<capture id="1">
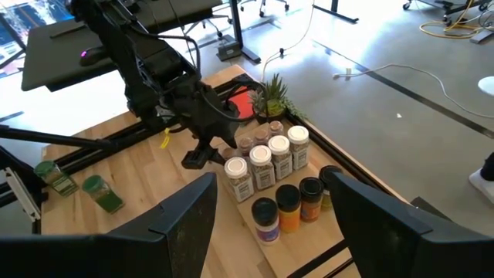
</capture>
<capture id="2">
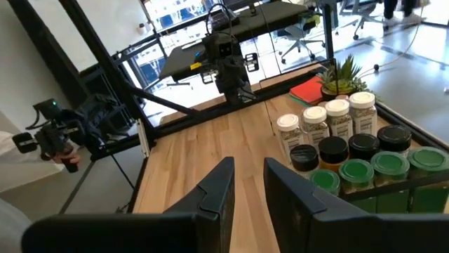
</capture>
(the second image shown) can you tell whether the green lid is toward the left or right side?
right
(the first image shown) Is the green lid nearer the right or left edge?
left
